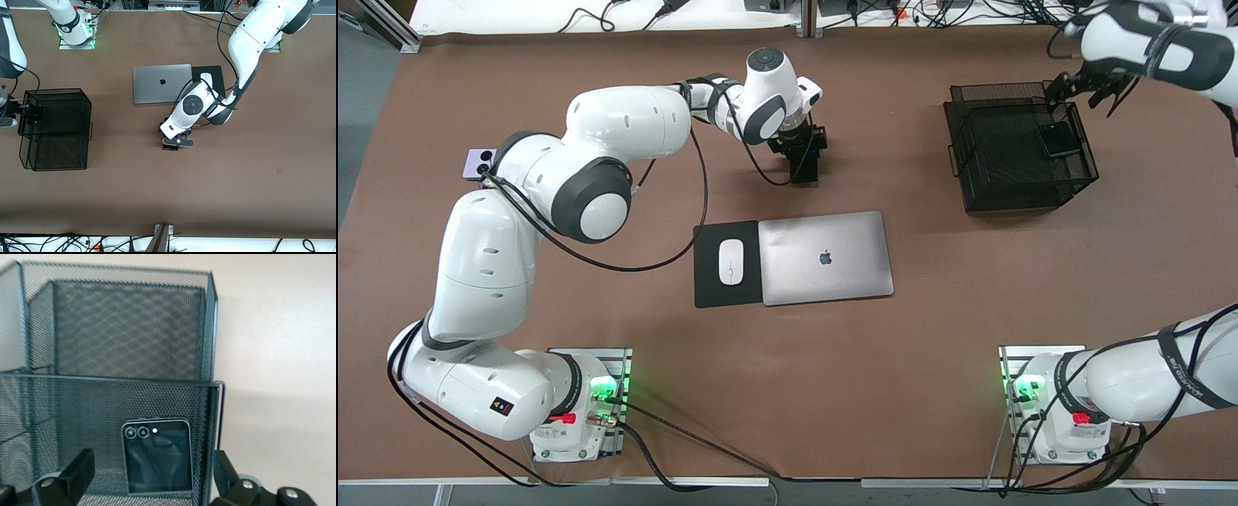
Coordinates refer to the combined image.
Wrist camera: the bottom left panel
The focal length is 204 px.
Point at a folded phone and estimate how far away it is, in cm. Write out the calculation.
Position in the image: (156, 456)
Edge pixels: (125, 458), (190, 453)
Size in pixels = sqrt((190 - 125)**2 + (458 - 453)**2) = 65 px
Physical size ~ 7.0 cm
Distance = focal length * physical size / size in pixels = 204 * 7.0 / 65 = 22.0 cm
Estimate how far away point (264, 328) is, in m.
0.34
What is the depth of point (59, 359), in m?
0.34
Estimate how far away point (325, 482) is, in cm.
37.4
